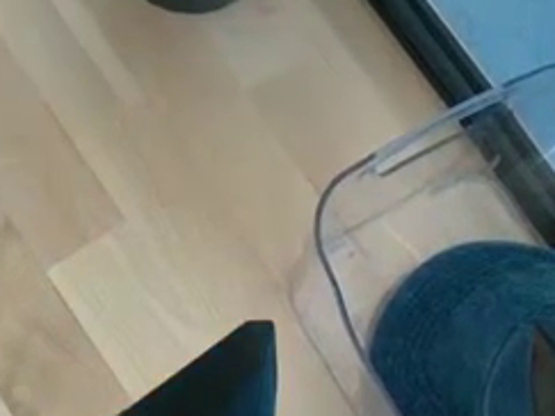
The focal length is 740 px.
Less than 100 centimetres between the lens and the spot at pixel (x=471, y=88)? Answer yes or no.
Yes

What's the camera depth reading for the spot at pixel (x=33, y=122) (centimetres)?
38.9 centimetres

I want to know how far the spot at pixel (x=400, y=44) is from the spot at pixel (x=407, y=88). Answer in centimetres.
2.8 centimetres

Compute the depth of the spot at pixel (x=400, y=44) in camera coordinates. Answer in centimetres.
44.6 centimetres

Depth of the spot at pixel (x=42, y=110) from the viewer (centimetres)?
39.2 centimetres

